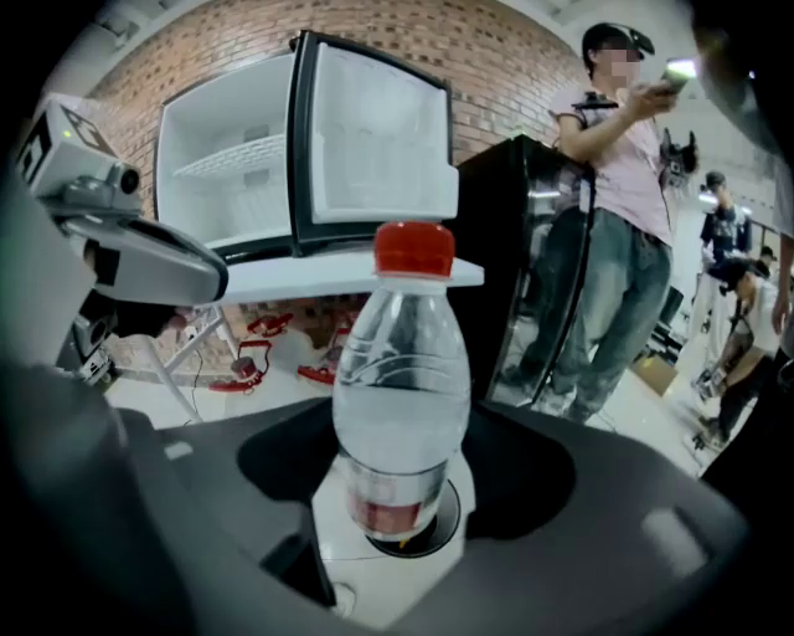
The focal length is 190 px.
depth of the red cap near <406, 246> 63 mm.
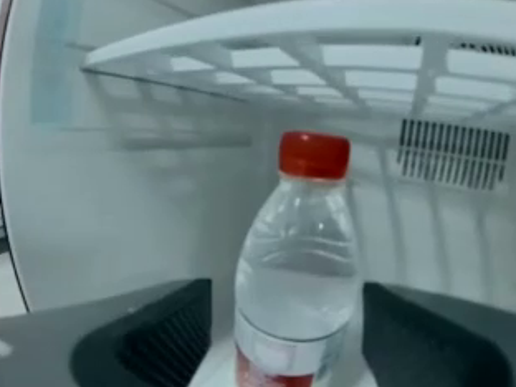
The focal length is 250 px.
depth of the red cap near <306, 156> 102 mm.
